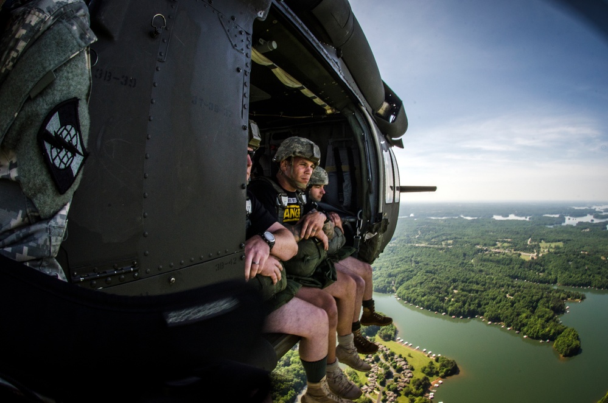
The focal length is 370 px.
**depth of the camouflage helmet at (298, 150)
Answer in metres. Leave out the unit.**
2.135

